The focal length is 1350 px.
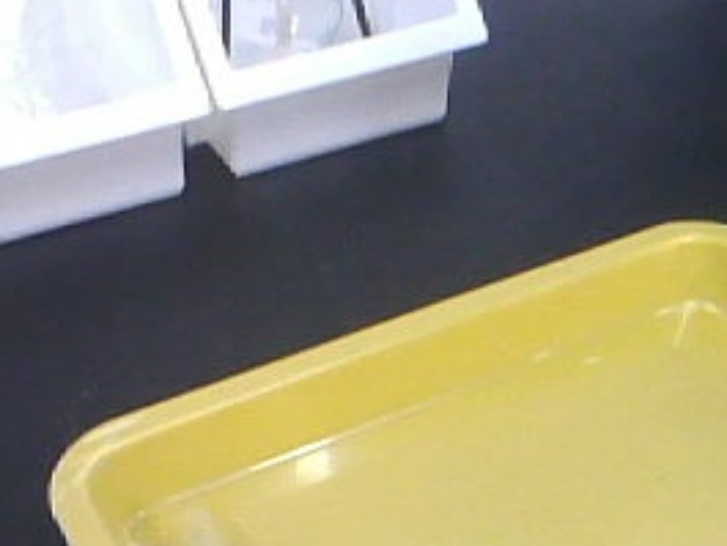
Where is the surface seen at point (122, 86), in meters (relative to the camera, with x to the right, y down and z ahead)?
(-0.133, -0.102, 0.746)

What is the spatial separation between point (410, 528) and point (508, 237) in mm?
209

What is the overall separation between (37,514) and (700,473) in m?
0.260

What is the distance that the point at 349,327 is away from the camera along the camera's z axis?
2.016 ft

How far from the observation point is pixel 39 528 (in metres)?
0.513

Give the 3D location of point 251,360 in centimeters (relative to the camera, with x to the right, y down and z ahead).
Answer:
(-5.0, 3.9, 59.7)

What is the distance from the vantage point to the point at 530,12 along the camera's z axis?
0.885 meters

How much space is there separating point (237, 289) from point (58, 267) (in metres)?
0.093

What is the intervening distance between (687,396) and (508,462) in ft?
0.284

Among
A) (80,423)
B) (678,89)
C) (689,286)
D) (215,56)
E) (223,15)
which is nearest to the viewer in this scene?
(80,423)

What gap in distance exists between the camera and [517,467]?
53.0 cm

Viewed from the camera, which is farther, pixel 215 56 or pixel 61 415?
pixel 215 56

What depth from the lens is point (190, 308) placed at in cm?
63.0

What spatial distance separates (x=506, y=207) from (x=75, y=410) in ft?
0.822

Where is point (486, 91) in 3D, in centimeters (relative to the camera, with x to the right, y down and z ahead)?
(7.2, -10.5, 80.1)

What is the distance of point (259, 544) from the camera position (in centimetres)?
50.0

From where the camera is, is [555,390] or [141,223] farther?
[141,223]

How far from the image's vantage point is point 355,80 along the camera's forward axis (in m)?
0.720

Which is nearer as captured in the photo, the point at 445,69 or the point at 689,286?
the point at 689,286

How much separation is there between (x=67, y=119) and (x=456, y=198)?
0.201 metres

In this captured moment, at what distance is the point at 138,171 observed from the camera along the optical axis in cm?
69.3

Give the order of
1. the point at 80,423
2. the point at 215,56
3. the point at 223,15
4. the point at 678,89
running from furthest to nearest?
the point at 678,89 > the point at 223,15 > the point at 215,56 > the point at 80,423

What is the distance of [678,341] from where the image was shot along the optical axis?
59.5 cm
